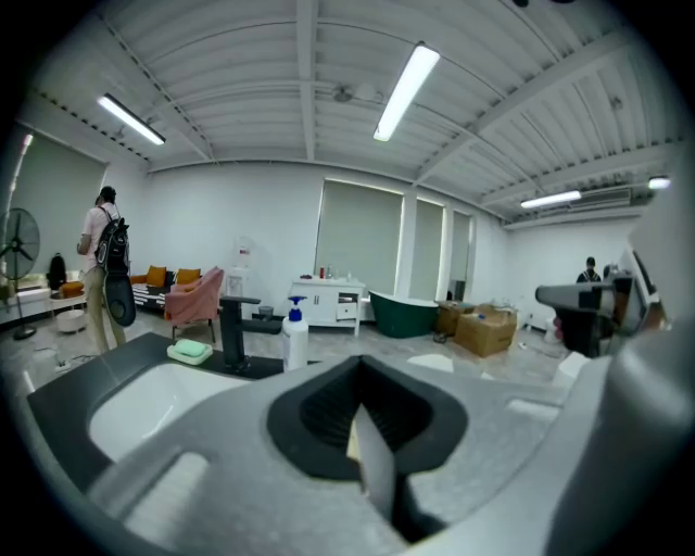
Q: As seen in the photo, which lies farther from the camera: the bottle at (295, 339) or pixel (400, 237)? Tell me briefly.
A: The more distant is pixel (400, 237).
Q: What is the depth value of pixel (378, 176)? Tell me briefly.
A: About 2.70 m from the camera.
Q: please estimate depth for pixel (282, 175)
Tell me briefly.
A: 2.36 m.
